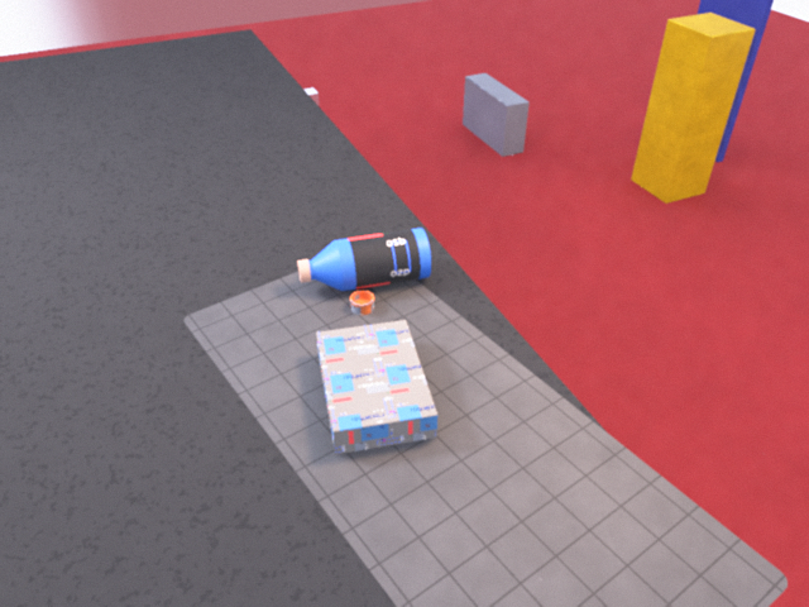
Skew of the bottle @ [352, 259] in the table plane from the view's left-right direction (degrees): 15
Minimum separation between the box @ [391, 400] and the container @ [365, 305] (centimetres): 6.3
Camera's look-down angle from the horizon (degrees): 39
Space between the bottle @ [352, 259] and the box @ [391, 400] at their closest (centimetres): 9.8
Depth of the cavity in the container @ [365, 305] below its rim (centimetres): 1.3
